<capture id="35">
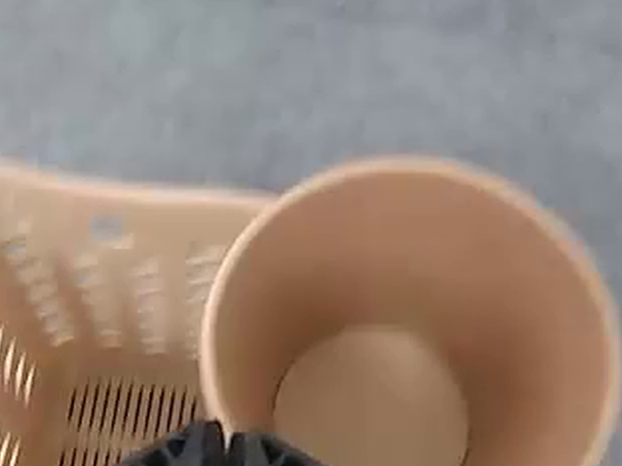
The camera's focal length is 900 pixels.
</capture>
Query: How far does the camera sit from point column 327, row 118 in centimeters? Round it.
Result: ~40 cm
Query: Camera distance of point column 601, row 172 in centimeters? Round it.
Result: ~41 cm
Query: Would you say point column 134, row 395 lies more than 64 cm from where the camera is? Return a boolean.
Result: False
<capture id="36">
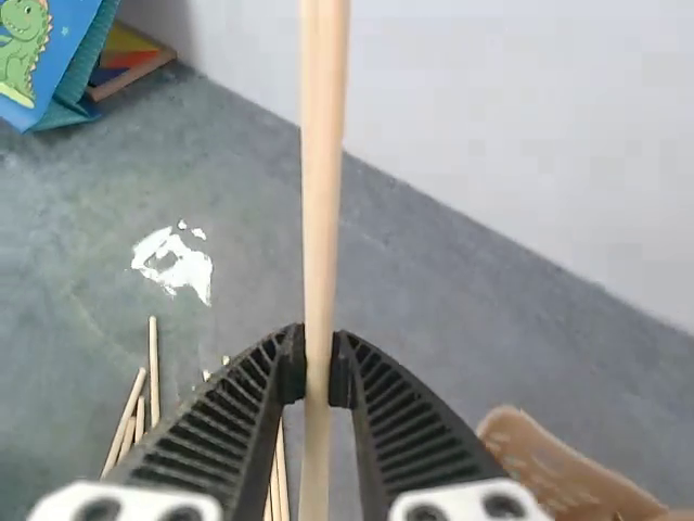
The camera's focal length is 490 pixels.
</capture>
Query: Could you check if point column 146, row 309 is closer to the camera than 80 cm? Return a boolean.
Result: True
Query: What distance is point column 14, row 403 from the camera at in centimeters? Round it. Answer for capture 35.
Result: ~28 cm
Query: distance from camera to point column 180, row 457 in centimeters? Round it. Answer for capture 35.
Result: ~12 cm
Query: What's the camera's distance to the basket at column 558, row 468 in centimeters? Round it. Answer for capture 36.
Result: ~26 cm
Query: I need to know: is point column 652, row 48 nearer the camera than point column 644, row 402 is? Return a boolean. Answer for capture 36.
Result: True
